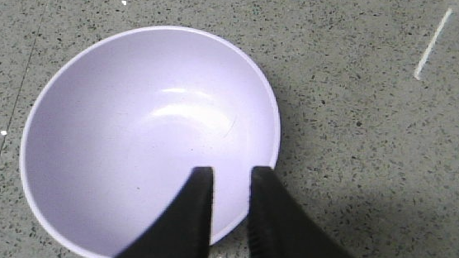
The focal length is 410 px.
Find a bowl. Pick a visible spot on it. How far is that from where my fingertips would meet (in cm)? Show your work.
Where the fingertips would meet: at (233, 196), depth ≈ 12.0 cm
Bowl: at (157, 102), depth ≈ 26.6 cm
Forward = object depth − fingertip depth = 26.6 − 12.0 = 14.6 cm
Right of the fingertips ≈ -4.9 cm
Down from the fingertips ≈ -2.4 cm
Straight-line distance = √(forward² + right² + down²) = √(14.6² + (-4.9)² + (-2.4)²) = 15.6 cm
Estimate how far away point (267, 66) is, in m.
0.298
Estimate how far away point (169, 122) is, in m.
0.265
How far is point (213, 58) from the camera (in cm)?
24.6
